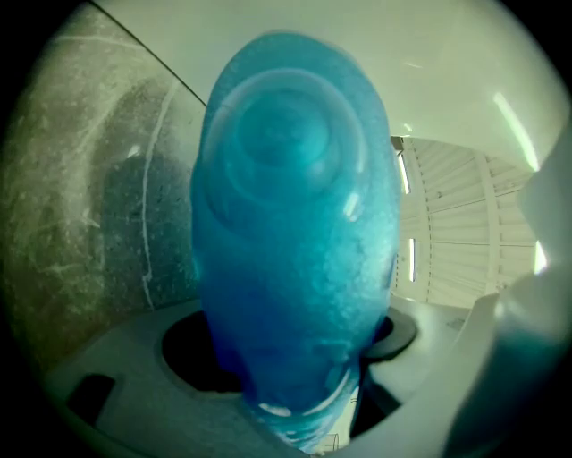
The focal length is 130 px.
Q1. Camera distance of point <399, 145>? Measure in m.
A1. 0.828 m

